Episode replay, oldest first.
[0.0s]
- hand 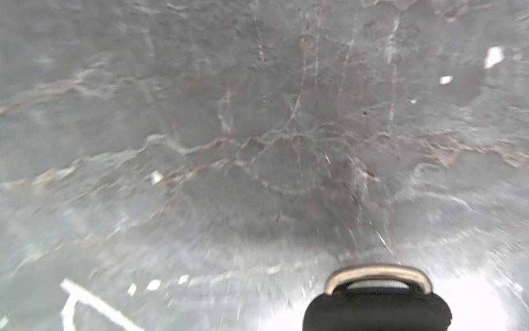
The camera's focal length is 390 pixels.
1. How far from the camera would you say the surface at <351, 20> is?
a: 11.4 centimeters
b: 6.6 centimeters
a
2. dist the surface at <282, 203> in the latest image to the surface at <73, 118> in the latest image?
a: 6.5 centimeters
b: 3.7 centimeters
a
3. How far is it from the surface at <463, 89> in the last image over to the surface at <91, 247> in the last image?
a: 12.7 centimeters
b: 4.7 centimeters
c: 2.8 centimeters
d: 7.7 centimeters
a
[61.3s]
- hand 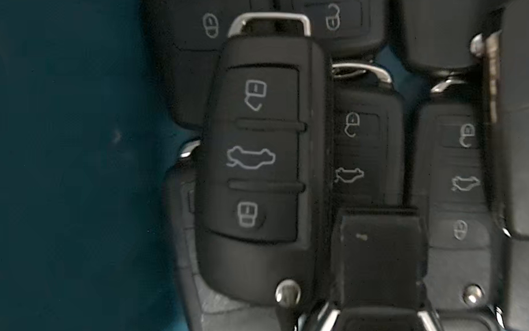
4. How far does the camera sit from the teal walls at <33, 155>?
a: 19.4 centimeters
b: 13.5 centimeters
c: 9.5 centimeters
c
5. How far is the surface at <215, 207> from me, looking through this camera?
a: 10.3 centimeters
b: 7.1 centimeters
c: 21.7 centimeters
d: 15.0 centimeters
a
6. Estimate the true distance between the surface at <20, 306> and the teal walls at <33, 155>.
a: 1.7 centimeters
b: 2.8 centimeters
b
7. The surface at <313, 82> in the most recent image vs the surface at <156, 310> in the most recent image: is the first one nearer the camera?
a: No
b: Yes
b
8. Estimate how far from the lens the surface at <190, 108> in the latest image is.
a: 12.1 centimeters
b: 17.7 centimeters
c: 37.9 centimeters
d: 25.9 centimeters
a
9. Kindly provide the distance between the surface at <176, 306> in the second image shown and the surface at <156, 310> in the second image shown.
1.1 centimeters
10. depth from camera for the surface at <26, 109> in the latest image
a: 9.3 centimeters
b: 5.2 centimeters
a
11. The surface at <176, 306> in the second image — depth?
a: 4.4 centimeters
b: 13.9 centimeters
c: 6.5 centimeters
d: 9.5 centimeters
b
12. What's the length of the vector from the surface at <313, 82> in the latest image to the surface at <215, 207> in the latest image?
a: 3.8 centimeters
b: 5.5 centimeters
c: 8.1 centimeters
a
